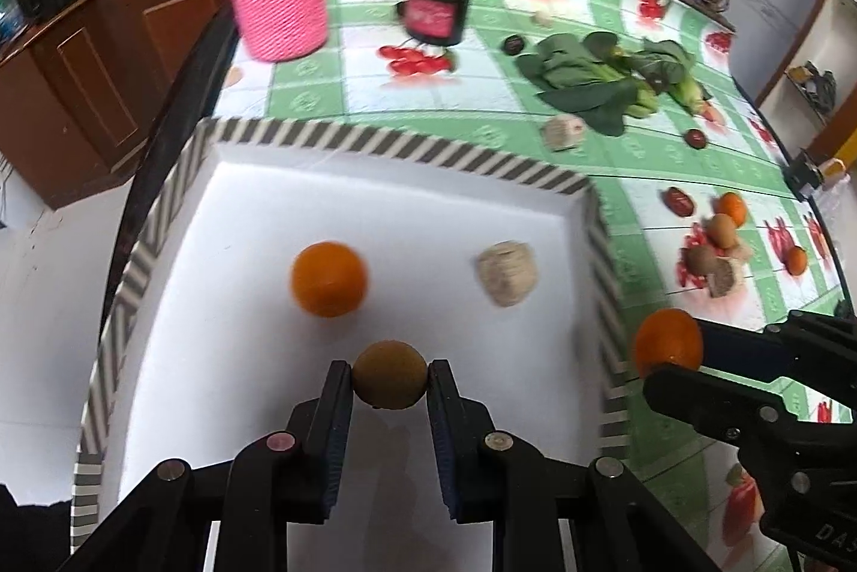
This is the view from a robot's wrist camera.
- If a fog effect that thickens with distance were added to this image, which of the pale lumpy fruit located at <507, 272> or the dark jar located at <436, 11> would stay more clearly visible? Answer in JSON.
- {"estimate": "the pale lumpy fruit"}
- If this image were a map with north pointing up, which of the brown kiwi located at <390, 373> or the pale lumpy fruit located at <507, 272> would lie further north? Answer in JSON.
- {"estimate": "the pale lumpy fruit"}
